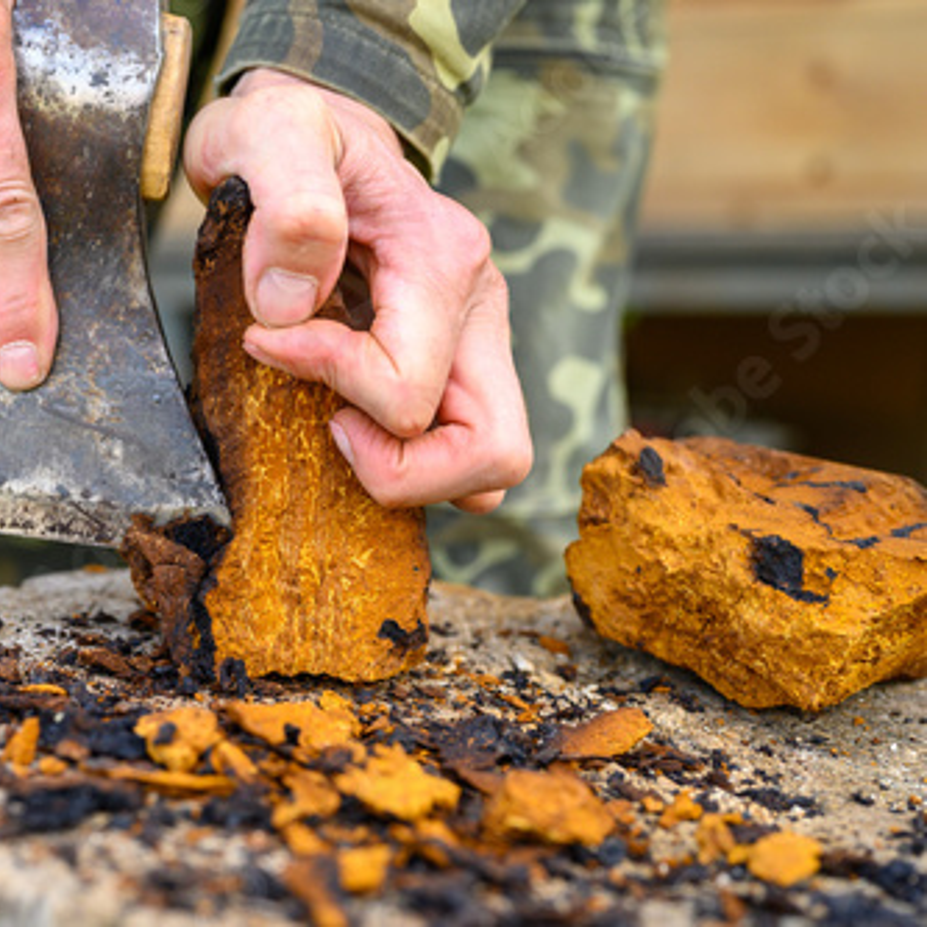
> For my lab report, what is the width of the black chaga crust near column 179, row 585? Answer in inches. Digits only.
0.9
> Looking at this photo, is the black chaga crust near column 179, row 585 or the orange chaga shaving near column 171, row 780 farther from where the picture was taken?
black chaga crust
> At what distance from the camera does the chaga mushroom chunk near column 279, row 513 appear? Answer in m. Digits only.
0.538
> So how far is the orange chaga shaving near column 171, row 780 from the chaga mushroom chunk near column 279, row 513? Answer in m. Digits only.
0.113
